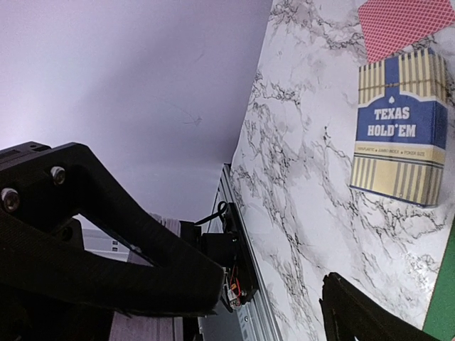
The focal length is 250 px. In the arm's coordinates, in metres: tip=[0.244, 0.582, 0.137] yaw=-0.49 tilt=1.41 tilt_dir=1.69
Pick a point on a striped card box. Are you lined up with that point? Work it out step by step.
Striped card box: at (402, 120)
Where the gripper would land if lowered vertically: (399, 268)
Offset right in the image ~ 0.046 m
Offset up in the image ~ 0.080 m
Image right, in the arm's axes = (cos(yaw), sin(yaw)) = (cos(-0.49), sin(-0.49)) = (0.882, -0.471)
Image up, in the arm's axes = (-sin(yaw), cos(yaw)) = (0.471, 0.882)
Move = offset right * image right + offset up * image up = 0.046 * (0.882, -0.471) + 0.080 * (0.471, 0.882) = (0.078, 0.049) m
New position = tip + move = (0.244, 0.582) + (0.078, 0.049) = (0.322, 0.631) m
Distance to move = sqrt(0.078**2 + 0.049**2) = 0.092 m
Lined up (within 0.02 m)? 0.092 >= 0.02, so no
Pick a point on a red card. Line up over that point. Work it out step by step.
Red card: at (394, 24)
Where the gripper would land if lowered vertically: (399, 268)
Offset right in the image ~ 0.076 m, after correcting for the viewing angle (in raw pixels, the point is left of the landing spot)
Offset up in the image ~ 0.157 m
Image right, in the arm's axes = (cos(yaw), sin(yaw)) = (cos(-0.49), sin(-0.49)) = (0.882, -0.471)
Image up, in the arm's axes = (-sin(yaw), cos(yaw)) = (0.471, 0.882)
Move = offset right * image right + offset up * image up = 0.076 * (0.882, -0.471) + 0.157 * (0.471, 0.882) = (0.141, 0.103) m
New position = tip + move = (0.244, 0.582) + (0.141, 0.103) = (0.385, 0.685) m
Distance to move = sqrt(0.141**2 + 0.103**2) = 0.175 m
Already lined up (within 0.02 m)? 0.175 >= 0.02, so no
